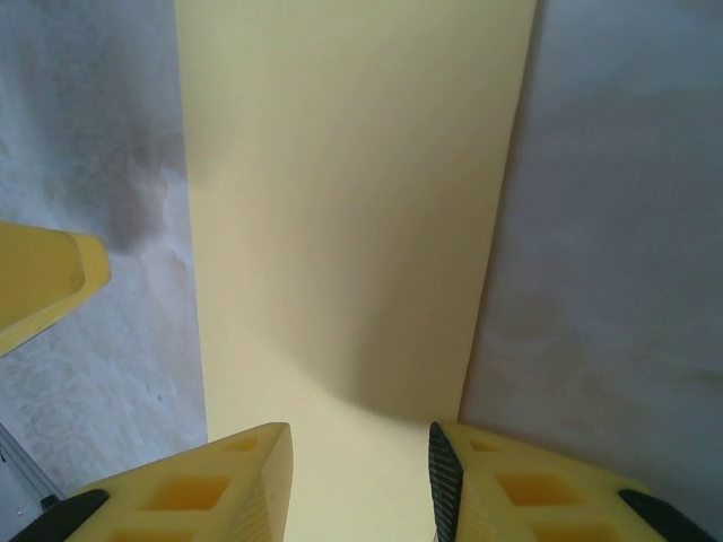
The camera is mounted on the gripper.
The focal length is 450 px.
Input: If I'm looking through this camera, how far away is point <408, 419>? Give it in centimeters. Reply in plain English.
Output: It's 10.2 centimeters away.
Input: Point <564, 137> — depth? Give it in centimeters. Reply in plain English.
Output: That's 6.6 centimeters.
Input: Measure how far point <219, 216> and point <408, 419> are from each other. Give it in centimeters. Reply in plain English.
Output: My estimate is 7.5 centimeters.
